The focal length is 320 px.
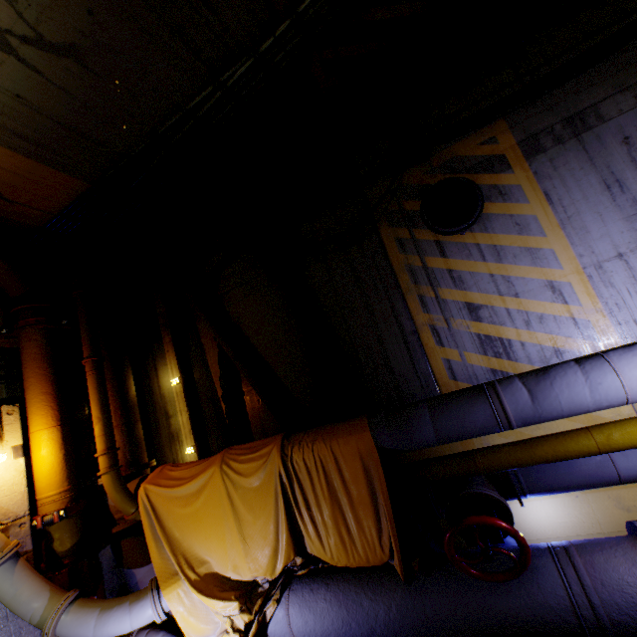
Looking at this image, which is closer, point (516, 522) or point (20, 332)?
point (516, 522)

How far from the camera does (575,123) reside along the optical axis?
4023 mm

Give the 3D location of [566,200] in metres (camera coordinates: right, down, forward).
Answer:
(3.12, -1.48, 4.00)

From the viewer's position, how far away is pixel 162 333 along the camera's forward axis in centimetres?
674

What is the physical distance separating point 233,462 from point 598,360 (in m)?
4.24

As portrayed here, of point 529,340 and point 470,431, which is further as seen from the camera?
point 529,340

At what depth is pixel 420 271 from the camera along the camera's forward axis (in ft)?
15.3

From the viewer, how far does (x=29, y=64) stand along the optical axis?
11.4 feet

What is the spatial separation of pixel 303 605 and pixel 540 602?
8.16ft

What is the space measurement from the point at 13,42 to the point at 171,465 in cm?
550

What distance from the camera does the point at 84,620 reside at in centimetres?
372

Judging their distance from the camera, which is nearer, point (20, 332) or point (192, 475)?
point (192, 475)

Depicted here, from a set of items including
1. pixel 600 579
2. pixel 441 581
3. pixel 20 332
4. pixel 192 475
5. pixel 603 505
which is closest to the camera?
pixel 600 579

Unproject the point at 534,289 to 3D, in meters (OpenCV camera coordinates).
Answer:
(2.77, -0.38, 4.07)

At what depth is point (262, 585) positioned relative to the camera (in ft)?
13.1

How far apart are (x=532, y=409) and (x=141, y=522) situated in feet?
18.3

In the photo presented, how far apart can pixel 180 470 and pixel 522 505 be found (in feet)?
14.5

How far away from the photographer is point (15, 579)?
380 centimetres

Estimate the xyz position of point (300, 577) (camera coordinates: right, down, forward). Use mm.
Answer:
(-231, 3253, 3996)

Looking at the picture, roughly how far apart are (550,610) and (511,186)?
181 inches

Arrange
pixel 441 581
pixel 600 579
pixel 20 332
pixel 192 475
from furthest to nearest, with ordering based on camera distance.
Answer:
pixel 20 332 > pixel 192 475 > pixel 441 581 > pixel 600 579

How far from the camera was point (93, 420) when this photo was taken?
5473 millimetres

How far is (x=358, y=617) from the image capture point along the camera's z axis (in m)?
3.43
